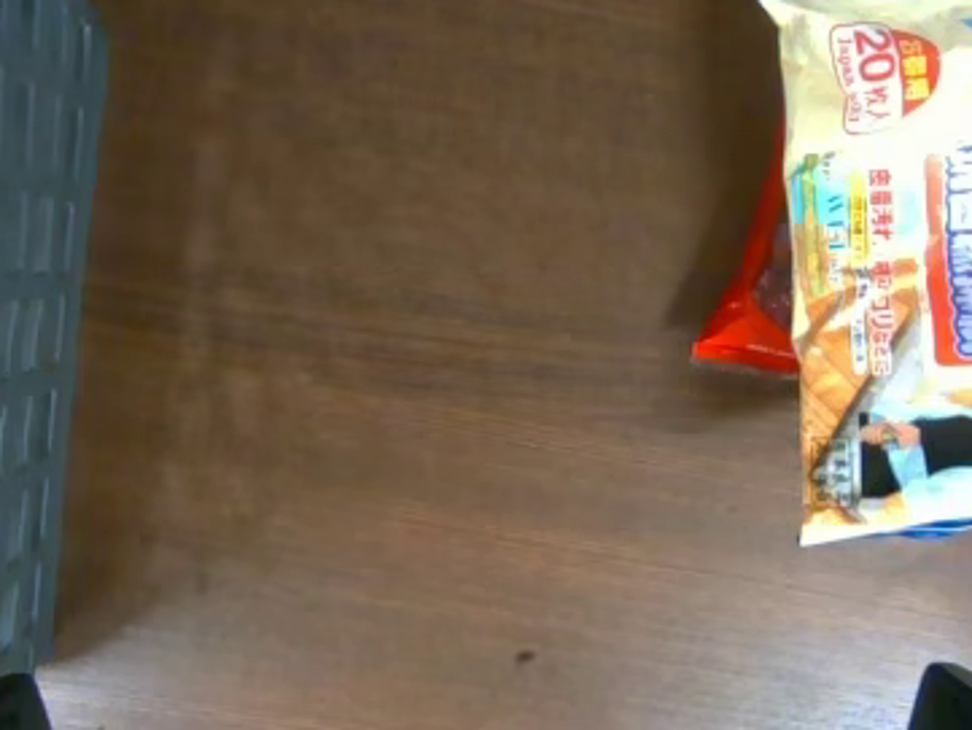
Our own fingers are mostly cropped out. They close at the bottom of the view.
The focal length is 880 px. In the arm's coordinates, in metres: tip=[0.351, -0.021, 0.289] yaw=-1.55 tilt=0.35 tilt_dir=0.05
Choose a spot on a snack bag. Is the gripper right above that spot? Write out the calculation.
Snack bag: pixel (949, 44)
Spot straight below the gripper: (493, 412)
Gap right in the image ≈ 0.156 m
Gap up in the image ≈ 0.138 m
Image right, in the arm's axes = (cos(yaw), sin(yaw)) = (cos(-1.55), sin(-1.55)) = (0.021, -1.000)
Image up, in the arm's axes = (-sin(yaw), cos(yaw)) = (1.000, 0.021)
Move = gap right × image right + gap up × image up = 0.156 × (0.021, -1.000) + 0.138 × (1.000, 0.021) = (0.141, -0.153) m
Target = tip + move = (0.351, -0.021) + (0.141, -0.153) = (0.492, -0.174) m
Distance to move = √(0.141² + (-0.153)²) = 0.208 m
Lined up (within 0.02 m)? 0.208 ≥ 0.02, so no
